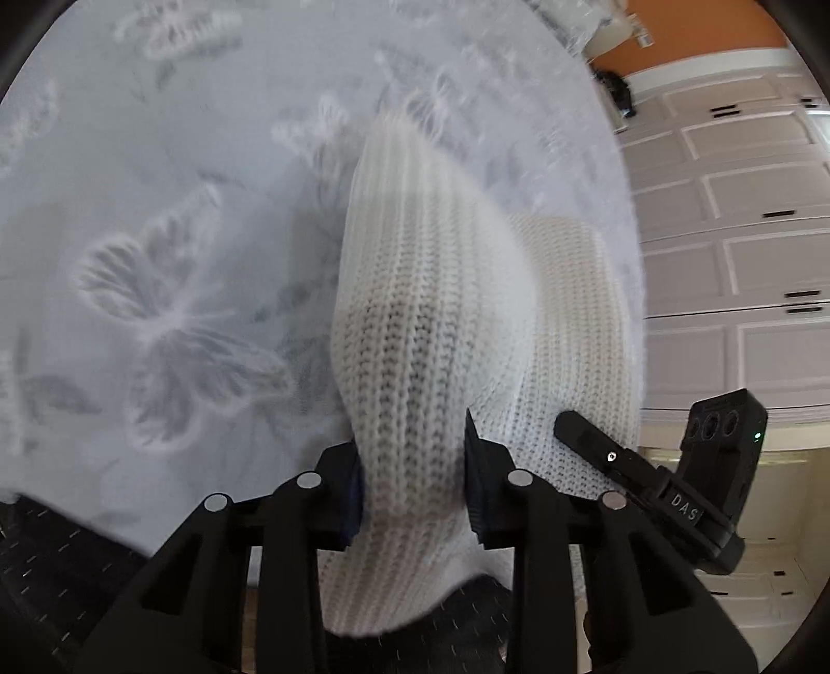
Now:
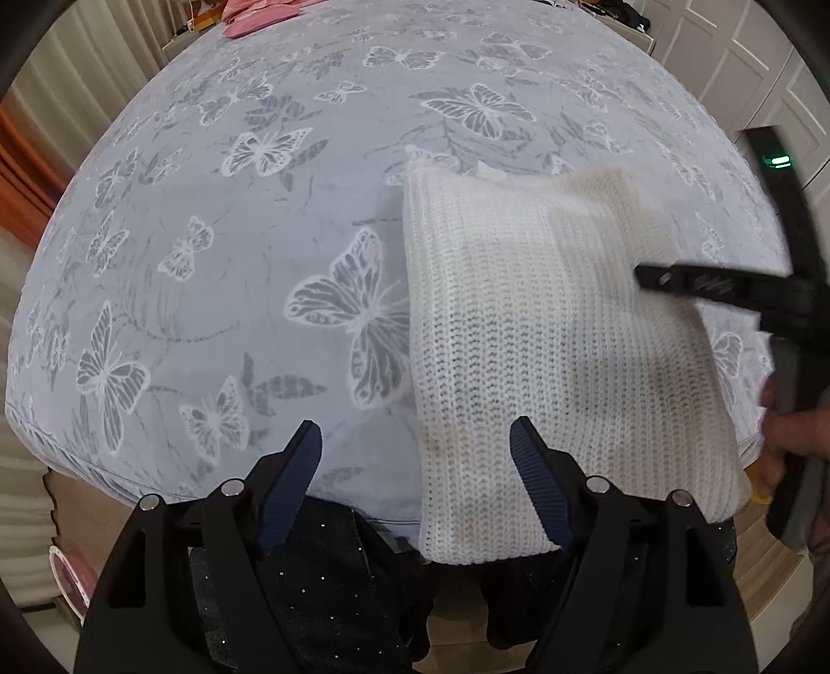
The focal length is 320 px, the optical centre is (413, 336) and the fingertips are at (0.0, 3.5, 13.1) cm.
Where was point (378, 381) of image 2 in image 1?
[161, 420]
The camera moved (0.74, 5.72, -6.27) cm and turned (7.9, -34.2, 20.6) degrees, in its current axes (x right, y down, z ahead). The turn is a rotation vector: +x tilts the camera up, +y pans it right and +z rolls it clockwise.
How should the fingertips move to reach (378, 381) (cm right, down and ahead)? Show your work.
Match in image 1: (161, 420)
Lens distortion: too large to triangulate
Depth by eye: about 21.5 cm
Right of the camera = (x - centre x) * depth / focal length = (378 - 413) * 21.5 / 320 = -2.4 cm
Down from the camera = (y - centre y) * depth / focal length = (381 - 336) * 21.5 / 320 = 3.0 cm
From the fingertips = (right, down, depth) - fingertips = (-2.4, 3.0, 21.5) - (0.0, 3.5, 13.1) = (-2.4, -0.5, 8.4) cm
If I closed now, would that point be between the fingertips? no
